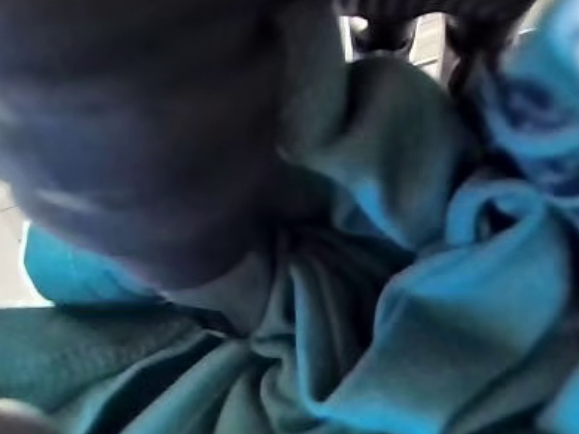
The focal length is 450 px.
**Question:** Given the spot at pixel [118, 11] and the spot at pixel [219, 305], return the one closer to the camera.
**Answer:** the spot at pixel [118, 11]

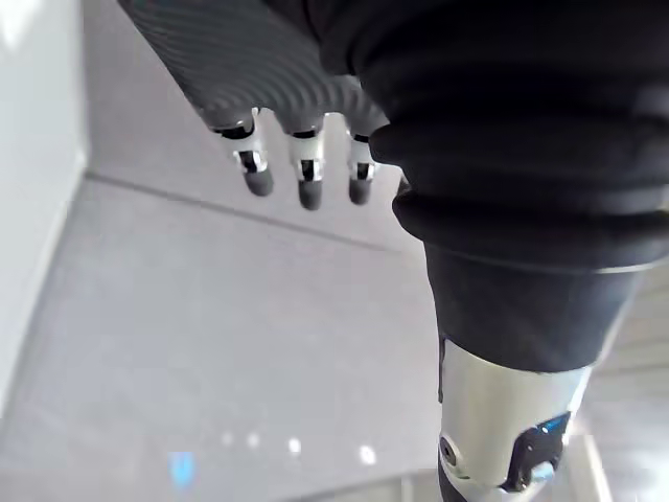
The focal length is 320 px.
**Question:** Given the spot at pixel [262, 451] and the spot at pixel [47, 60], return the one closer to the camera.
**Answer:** the spot at pixel [47, 60]

